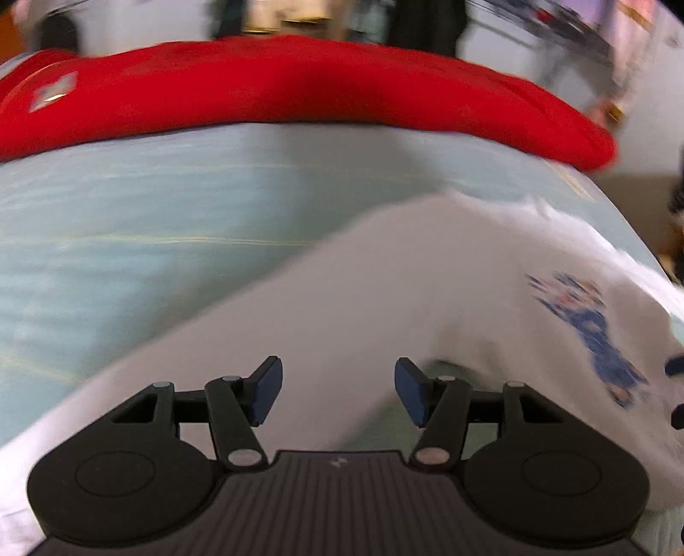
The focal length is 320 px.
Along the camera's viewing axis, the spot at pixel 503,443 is 2.4 inches out.
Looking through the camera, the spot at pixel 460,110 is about 21.1 inches away.
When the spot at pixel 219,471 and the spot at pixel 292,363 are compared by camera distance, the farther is the spot at pixel 292,363.
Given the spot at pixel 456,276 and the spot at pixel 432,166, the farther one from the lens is the spot at pixel 432,166.
